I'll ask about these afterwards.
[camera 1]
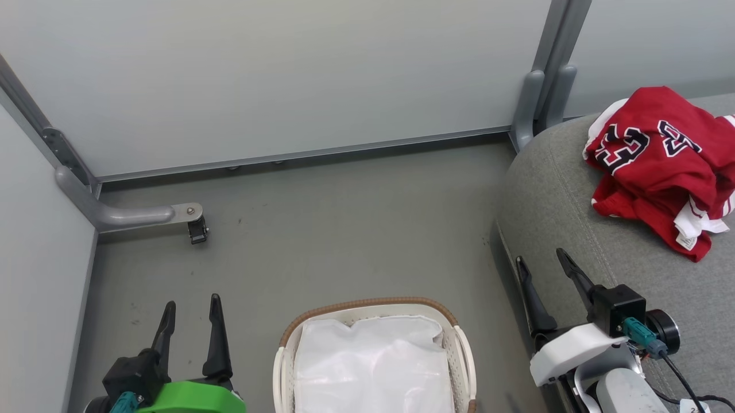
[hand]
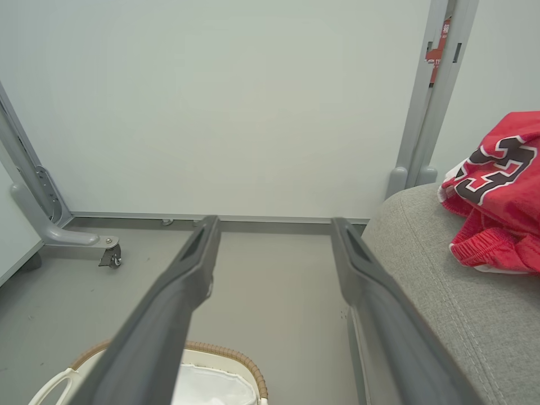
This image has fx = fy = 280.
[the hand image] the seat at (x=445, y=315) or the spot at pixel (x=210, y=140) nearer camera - the seat at (x=445, y=315)
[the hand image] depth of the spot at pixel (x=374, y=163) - 69.3 cm
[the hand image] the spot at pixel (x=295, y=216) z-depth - 80.4 cm
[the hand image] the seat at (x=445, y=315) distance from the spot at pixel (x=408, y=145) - 50.6 cm
